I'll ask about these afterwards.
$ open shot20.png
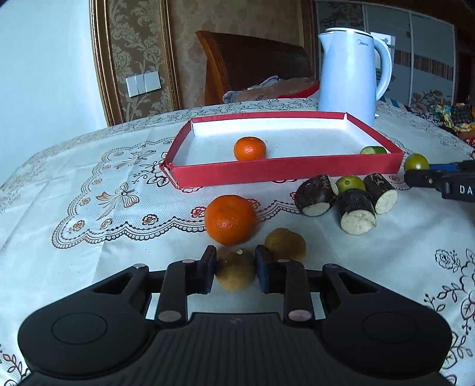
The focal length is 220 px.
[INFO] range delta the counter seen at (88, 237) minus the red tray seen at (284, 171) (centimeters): -5.3
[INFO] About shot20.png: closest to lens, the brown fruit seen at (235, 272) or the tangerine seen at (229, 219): brown fruit
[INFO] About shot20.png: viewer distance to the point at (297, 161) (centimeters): 24.3
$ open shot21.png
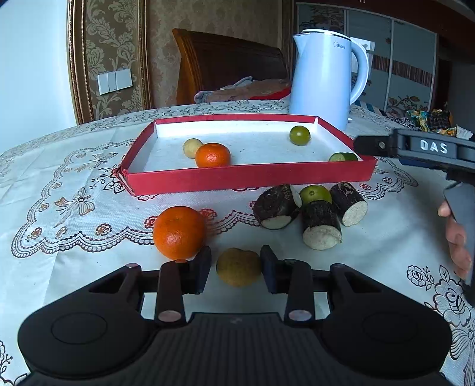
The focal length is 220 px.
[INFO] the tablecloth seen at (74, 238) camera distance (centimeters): 17.8
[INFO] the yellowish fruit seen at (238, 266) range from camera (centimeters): 13.4
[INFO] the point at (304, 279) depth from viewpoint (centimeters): 8.2
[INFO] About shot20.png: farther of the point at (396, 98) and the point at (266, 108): point at (396, 98)
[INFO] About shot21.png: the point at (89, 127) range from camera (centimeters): 49.9
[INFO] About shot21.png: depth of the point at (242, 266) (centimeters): 13.5
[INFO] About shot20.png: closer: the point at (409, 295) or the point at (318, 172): point at (409, 295)
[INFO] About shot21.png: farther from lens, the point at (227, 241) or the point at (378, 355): point at (227, 241)
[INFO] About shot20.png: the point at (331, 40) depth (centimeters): 37.1
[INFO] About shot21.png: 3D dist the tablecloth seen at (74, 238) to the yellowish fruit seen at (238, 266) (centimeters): 16.8
